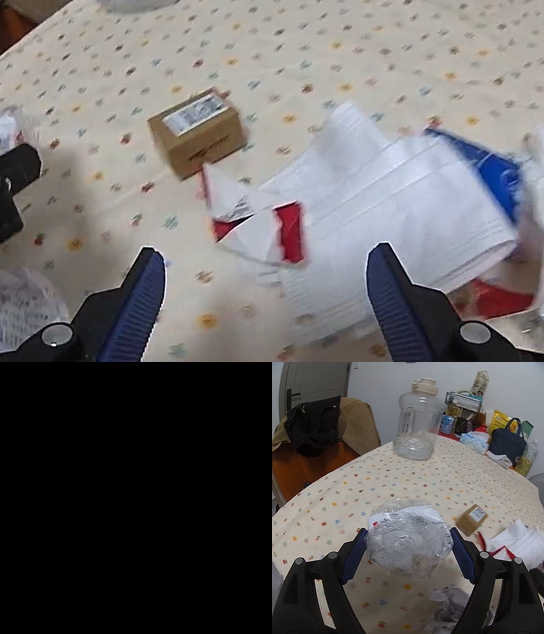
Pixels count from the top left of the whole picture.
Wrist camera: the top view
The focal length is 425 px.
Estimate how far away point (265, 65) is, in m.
0.307
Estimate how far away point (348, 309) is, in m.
0.164
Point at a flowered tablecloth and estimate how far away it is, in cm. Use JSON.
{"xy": [403, 29], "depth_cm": 32.7}
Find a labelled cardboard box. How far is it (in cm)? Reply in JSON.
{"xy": [199, 132], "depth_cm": 22.6}
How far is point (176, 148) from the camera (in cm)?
22.2
